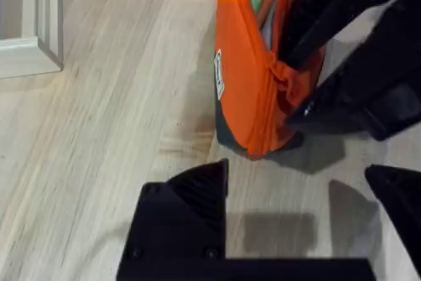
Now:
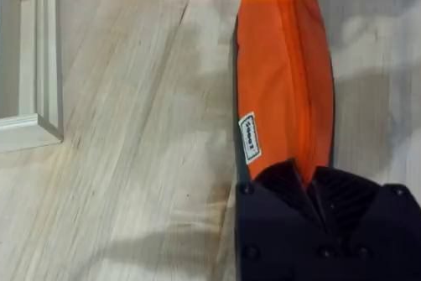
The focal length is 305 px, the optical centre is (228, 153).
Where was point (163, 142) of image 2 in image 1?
[156, 74]
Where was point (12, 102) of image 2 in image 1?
[14, 26]
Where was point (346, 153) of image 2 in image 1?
hidden
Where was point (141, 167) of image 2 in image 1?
[135, 96]
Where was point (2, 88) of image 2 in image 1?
[5, 13]
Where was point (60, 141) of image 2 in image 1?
[60, 69]
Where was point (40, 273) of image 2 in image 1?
[40, 185]
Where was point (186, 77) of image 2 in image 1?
[182, 15]
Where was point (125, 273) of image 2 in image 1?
[116, 189]
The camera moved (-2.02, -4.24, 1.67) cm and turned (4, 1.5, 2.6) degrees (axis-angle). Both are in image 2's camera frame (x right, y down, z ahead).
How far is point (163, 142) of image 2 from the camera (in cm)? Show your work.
In image 1: (156, 74)
Lens distortion: small
Corrected for the turn = (156, 74) rotated by (-4, -1.5, -2.6) degrees = (146, 99)
Shift in y = 99 - 142 = -43 px
Pixels from centre = 99 - 153 = -54 px
Depth = (focal length * move down - pixels from centre * move ahead) / shift = (305 * (-4.24) - (-54) * 1.67) / (-43) = (-1293.2 - (-90.18)) / (-43) = -1203.02 / (-43) = 28.0 cm
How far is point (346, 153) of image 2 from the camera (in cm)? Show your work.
In image 1: hidden, so can't triangulate
Depth by eye ~ 28.8 cm
